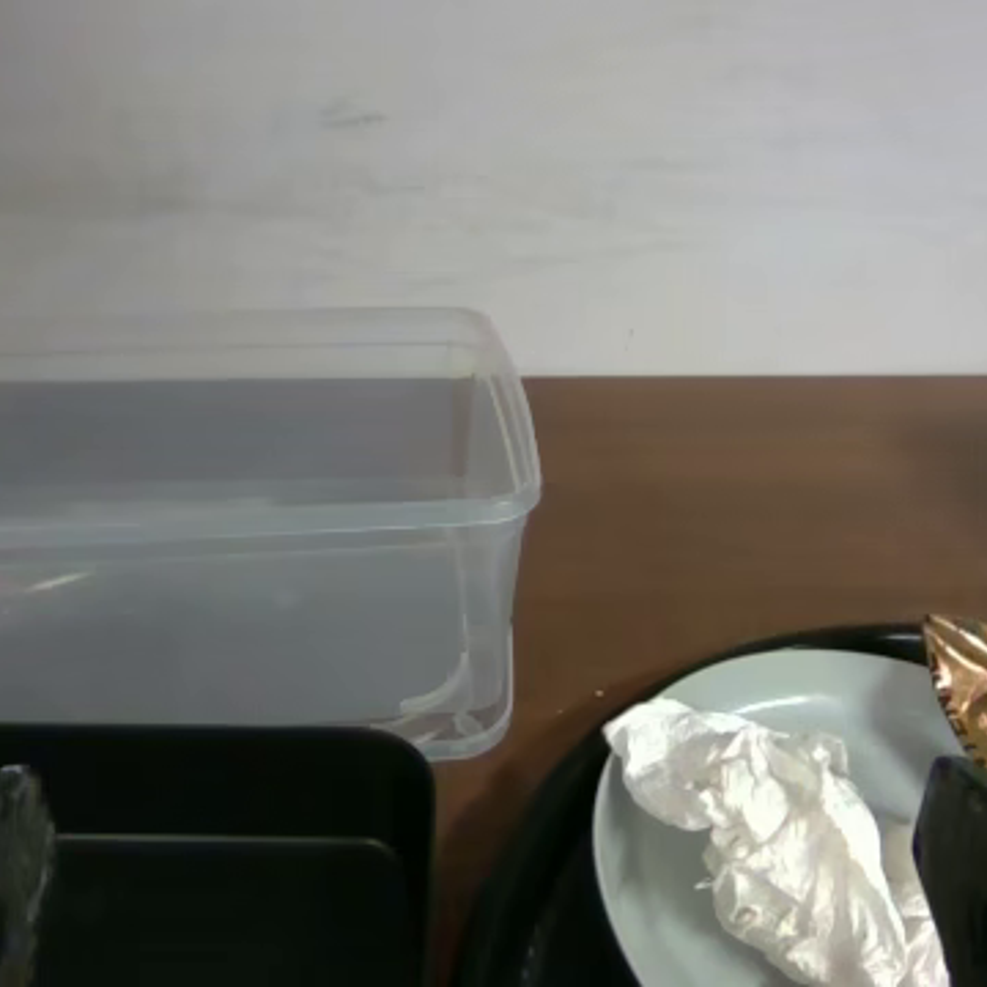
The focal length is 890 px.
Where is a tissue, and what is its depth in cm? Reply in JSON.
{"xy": [738, 780], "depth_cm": 28.0}
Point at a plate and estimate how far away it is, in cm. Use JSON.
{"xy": [848, 695], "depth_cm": 33.7}
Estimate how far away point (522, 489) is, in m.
0.279
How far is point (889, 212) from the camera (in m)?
0.589
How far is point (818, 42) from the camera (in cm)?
53.6
